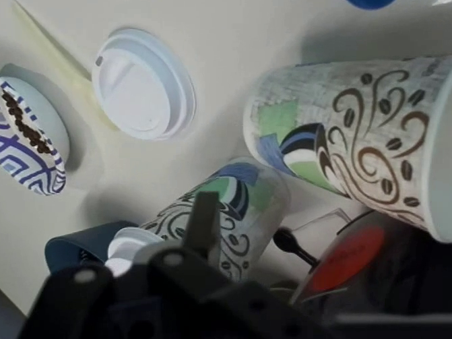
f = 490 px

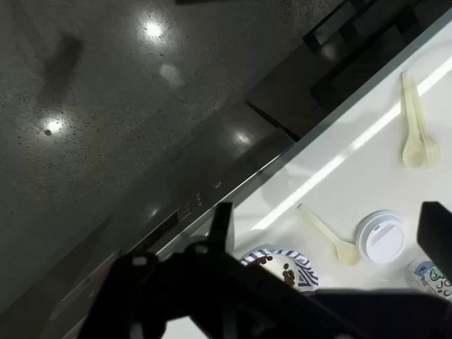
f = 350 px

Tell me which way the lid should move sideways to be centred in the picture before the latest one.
right

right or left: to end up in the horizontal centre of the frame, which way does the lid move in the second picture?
left

